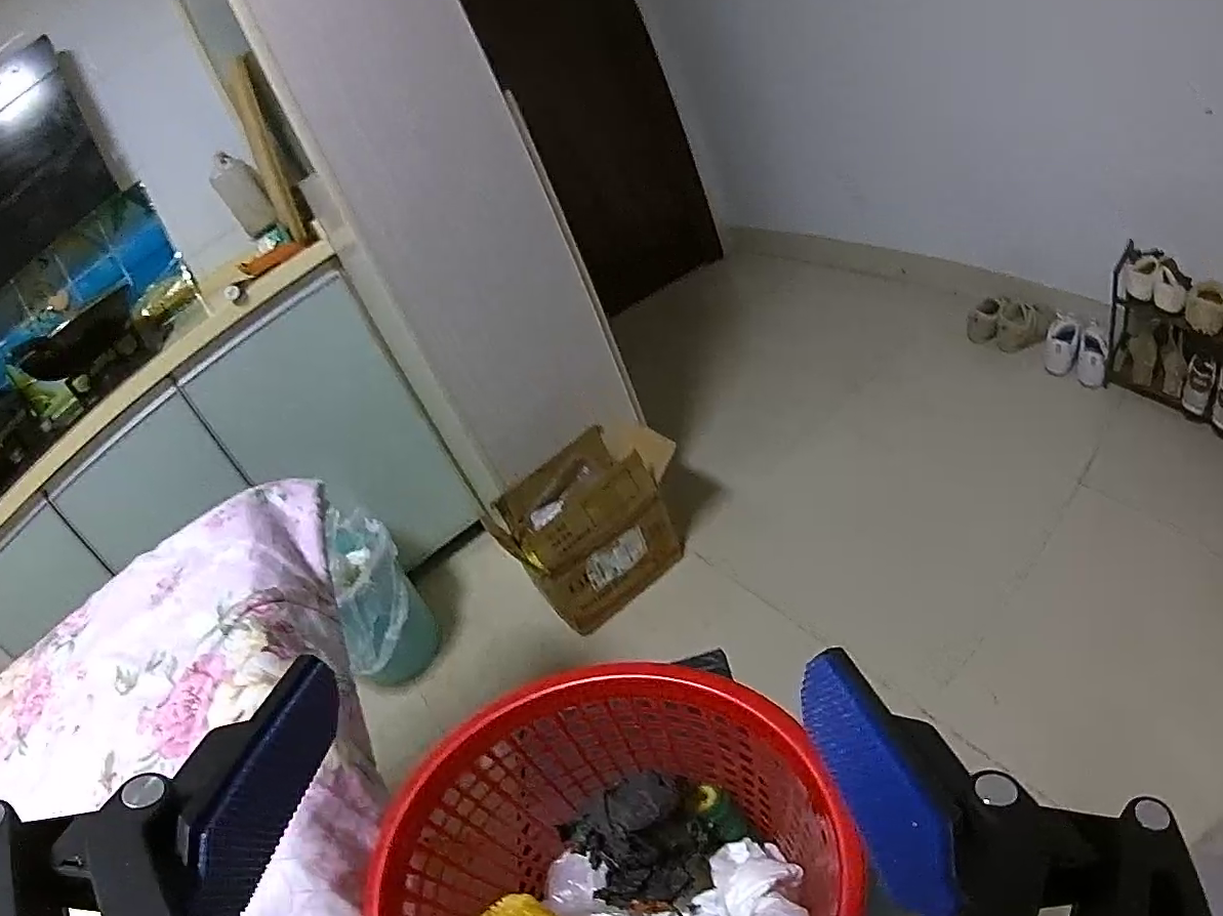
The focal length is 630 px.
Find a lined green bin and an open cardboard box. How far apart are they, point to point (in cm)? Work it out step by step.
Lined green bin: pixel (382, 601), depth ~ 111.3 cm
Open cardboard box: pixel (590, 528), depth ~ 106.0 cm
Gap in the image plane ~ 40.4 cm
Depth gap = 111.3 - 106.0 = 5.3 cm
Total distance = sqrt(gap in the image plane**2 + depth gap**2) = sqrt(40.4**2 + 5.3**2) = 40.7 cm
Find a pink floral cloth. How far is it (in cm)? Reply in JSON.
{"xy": [165, 671], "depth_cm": 37.6}
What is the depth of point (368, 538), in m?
1.132
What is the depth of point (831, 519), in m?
1.129
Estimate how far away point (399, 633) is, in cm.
114.9
